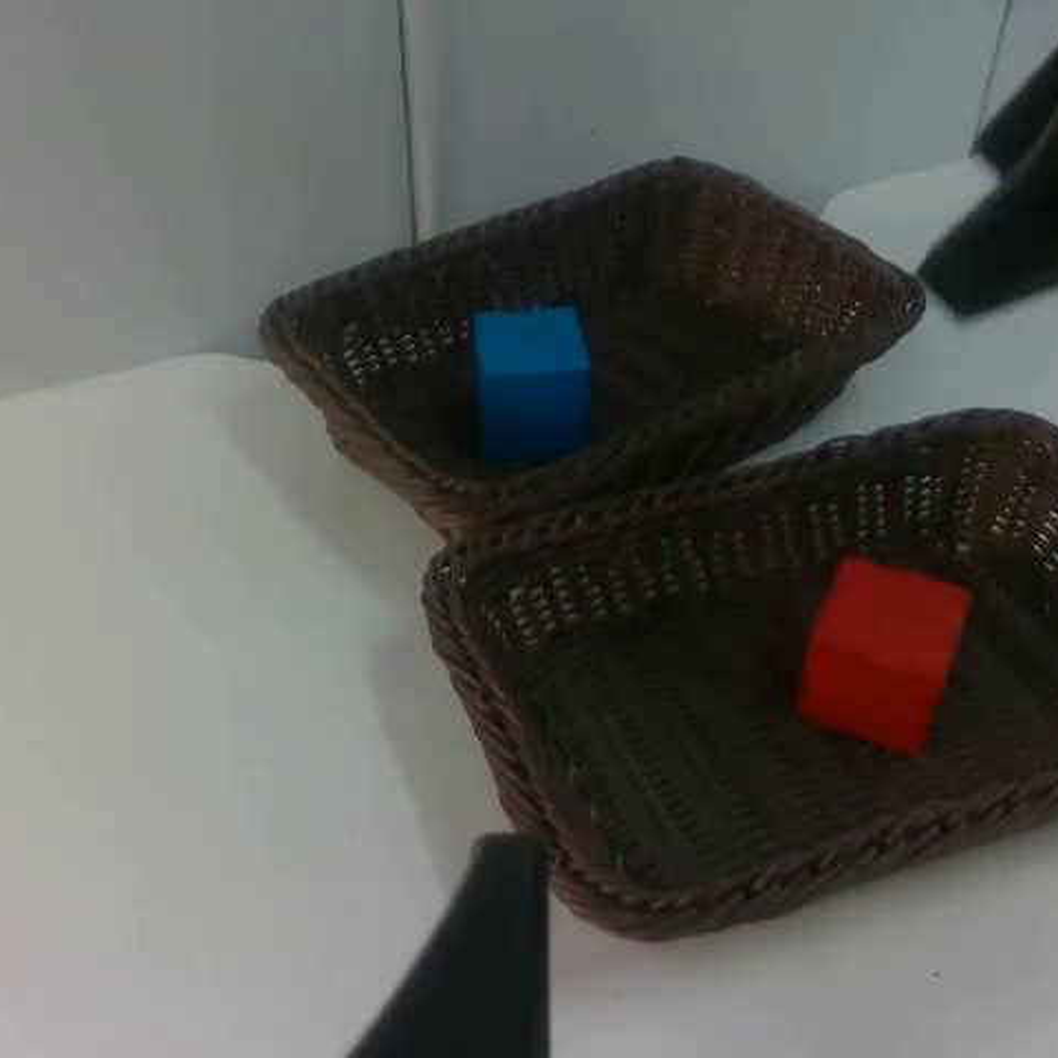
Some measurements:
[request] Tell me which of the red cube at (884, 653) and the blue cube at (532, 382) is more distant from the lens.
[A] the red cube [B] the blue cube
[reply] B
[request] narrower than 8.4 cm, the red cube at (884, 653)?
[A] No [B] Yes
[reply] B
